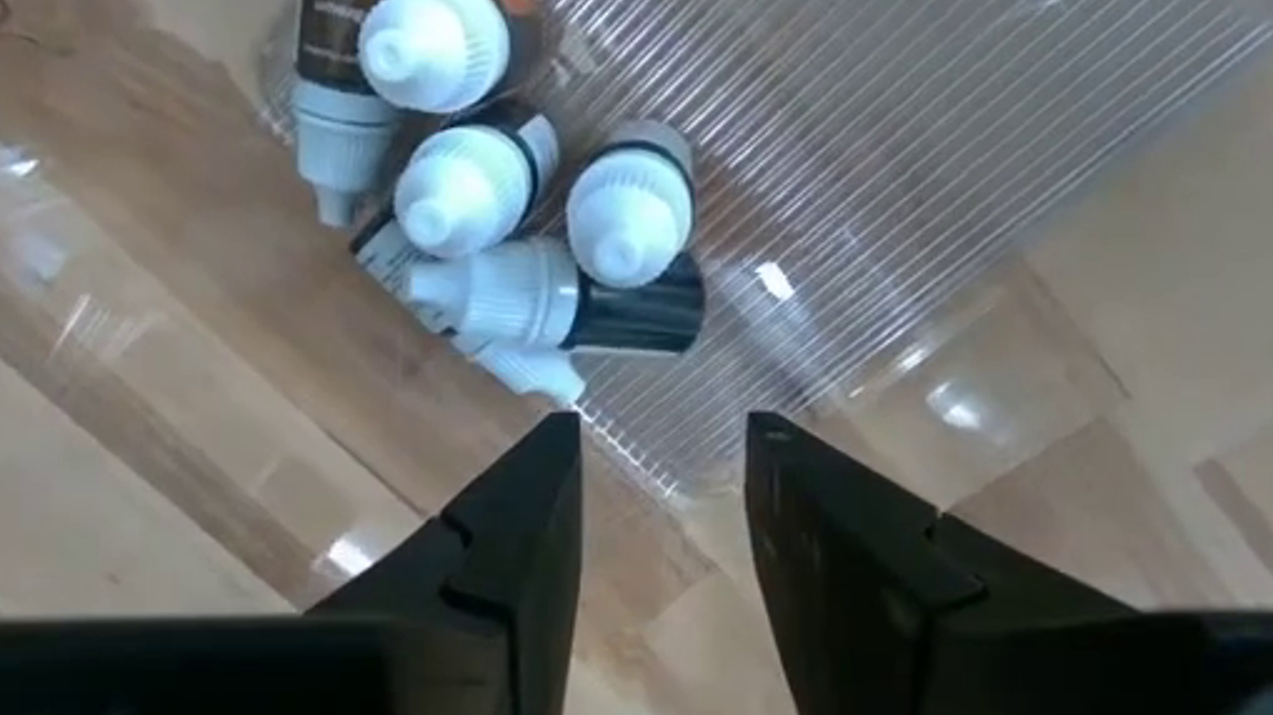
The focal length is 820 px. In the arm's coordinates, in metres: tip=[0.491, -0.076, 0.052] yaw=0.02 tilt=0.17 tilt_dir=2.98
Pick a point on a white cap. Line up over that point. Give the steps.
White cap: pixel (433, 36)
Spot straight below the gripper: (684, 348)
Offset right in the picture ≈ -0.034 m
Offset up in the picture ≈ 0.052 m
Picture right, in the arm's axes = (cos(yaw), sin(yaw)) = (cos(0.02), sin(0.02)) = (1.000, 0.020)
Picture up, in the arm's axes = (-sin(yaw), cos(yaw)) = (-0.020, 1.000)
Move = offset right × picture right + offset up × picture up = -0.034 × (1.000, 0.020) + 0.052 × (-0.020, 1.000) = (-0.035, 0.051) m
New position = tip + move = (0.491, -0.076) + (-0.035, 0.051) = (0.456, -0.025) m
Length of the move = √((-0.035)² + 0.051²) = 0.062 m
Lined up before moving (within 0.02 m)? 0.062 ≥ 0.02, so no
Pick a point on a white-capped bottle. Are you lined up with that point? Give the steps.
White-capped bottle: pixel (511, 293)
Spot straight below the gripper: (684, 348)
Offset right in the picture ≈ -0.028 m
Offset up in the picture ≈ 0.013 m
Picture right, in the arm's axes = (cos(yaw), sin(yaw)) = (cos(0.02), sin(0.02)) = (1.000, 0.020)
Picture up, in the arm's axes = (-sin(yaw), cos(yaw)) = (-0.020, 1.000)
Move = offset right × picture right + offset up × picture up = -0.028 × (1.000, 0.020) + 0.013 × (-0.020, 1.000) = (-0.028, 0.012) m
New position = tip + move = (0.491, -0.076) + (-0.028, 0.012) = (0.463, -0.064) m
Length of the move = √((-0.028)² + 0.012²) = 0.030 m
Lined up (within 0.02 m)? 0.030 ≥ 0.02, so no
